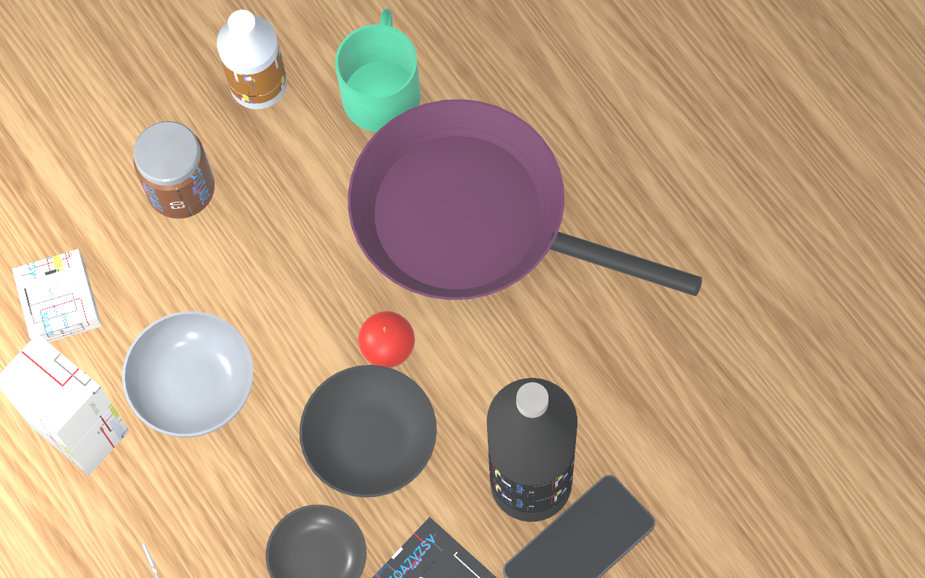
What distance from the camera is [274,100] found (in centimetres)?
239.1

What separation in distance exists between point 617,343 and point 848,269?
0.271 meters

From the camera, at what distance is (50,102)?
2.405 m

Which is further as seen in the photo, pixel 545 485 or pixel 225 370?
pixel 225 370

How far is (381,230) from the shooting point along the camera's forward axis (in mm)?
2336

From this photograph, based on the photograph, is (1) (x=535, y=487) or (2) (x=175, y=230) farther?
(2) (x=175, y=230)

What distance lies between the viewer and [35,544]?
222.9cm

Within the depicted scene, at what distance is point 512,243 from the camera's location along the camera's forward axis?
2.327 m

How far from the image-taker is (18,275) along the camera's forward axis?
2301mm

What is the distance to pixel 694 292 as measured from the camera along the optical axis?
2231 mm

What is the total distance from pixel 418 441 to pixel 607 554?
0.236 meters

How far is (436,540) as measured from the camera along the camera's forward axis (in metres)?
2.209

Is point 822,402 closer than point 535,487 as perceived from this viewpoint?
No

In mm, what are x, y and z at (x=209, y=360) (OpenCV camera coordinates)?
(-278, 79, 2289)

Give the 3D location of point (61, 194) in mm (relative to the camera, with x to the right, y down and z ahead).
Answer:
(-455, -107, 2366)

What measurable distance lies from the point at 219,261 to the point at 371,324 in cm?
20.5

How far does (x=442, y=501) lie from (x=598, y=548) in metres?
0.174

